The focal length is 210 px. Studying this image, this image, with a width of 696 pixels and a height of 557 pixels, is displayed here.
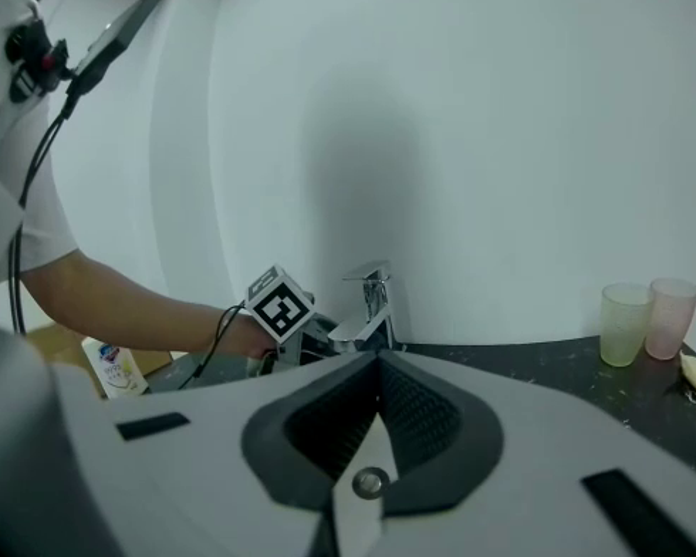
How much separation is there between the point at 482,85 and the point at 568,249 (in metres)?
0.31

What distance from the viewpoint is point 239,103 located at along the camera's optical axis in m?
0.48

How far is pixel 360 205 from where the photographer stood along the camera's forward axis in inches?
15.63

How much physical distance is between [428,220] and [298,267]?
31.9cm

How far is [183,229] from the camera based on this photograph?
1.851ft

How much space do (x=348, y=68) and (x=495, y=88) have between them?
0.952ft

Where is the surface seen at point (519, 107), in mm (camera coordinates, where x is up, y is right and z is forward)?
(267, 268, 209)

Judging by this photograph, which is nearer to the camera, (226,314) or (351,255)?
(226,314)

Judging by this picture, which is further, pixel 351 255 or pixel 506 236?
pixel 351 255

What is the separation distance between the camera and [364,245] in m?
0.42

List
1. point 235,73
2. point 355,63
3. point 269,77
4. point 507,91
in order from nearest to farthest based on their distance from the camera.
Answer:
point 507,91, point 355,63, point 269,77, point 235,73

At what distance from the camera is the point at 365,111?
333mm

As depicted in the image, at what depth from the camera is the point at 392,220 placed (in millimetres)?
374

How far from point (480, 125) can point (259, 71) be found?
23.61 inches

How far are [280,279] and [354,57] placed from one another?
456 mm

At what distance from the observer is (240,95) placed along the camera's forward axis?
47.4 cm

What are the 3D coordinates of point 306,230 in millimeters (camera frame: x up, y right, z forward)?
(106, -96, 477)

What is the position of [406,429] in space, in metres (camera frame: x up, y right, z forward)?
(-0.067, 0.024, 0.083)

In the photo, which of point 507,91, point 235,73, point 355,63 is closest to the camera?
point 507,91

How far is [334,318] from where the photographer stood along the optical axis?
50.7 cm

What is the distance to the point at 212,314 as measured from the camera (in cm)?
28.4

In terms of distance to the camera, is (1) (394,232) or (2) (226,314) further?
(1) (394,232)

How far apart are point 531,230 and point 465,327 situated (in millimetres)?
208
